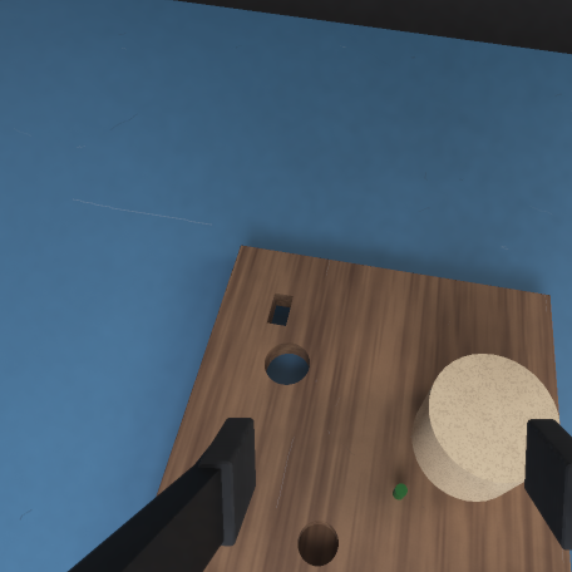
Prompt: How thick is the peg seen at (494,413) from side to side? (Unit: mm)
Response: 49

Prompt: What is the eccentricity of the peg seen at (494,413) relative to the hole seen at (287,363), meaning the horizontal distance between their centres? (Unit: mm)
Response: 87

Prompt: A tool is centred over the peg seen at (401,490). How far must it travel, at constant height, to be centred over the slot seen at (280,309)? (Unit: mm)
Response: 100

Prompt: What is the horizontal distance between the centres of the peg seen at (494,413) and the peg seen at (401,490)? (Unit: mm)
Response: 38

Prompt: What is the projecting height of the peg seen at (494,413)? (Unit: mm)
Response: 37

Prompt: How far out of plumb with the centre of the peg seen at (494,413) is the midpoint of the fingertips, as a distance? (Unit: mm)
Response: 51

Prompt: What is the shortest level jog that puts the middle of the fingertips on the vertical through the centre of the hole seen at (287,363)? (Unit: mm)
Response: 68

